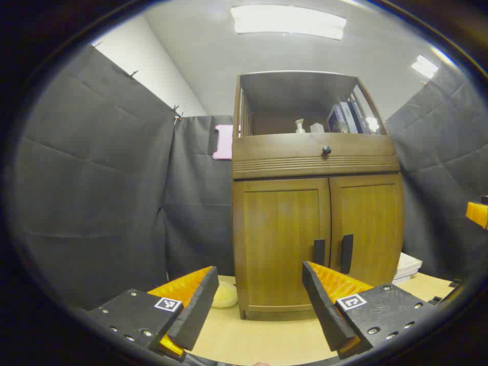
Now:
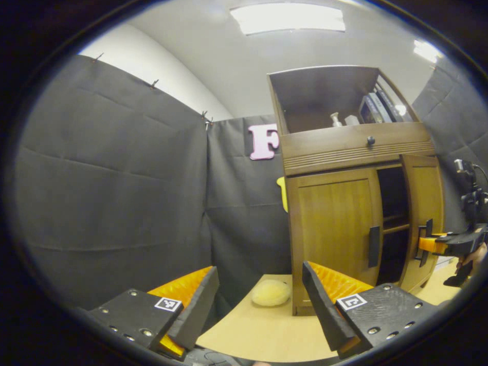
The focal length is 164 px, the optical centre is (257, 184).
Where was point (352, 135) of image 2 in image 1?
[310, 143]
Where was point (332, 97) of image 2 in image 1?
[303, 103]
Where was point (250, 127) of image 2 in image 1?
[217, 126]
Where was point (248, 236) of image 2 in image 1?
[201, 235]
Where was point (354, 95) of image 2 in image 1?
[325, 103]
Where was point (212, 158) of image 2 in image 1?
[174, 153]
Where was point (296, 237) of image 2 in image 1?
[238, 240]
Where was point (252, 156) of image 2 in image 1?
[214, 155]
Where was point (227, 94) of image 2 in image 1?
[203, 90]
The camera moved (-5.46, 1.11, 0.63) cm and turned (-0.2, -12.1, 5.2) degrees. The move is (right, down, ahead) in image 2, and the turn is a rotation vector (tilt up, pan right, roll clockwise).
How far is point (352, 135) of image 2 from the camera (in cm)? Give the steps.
In image 1: (310, 143)
Lens distortion: too large to triangulate
Depth ≈ 45.7 cm
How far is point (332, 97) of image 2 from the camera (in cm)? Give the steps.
In image 1: (303, 103)
Lens distortion: too large to triangulate
Depth ≈ 80.7 cm
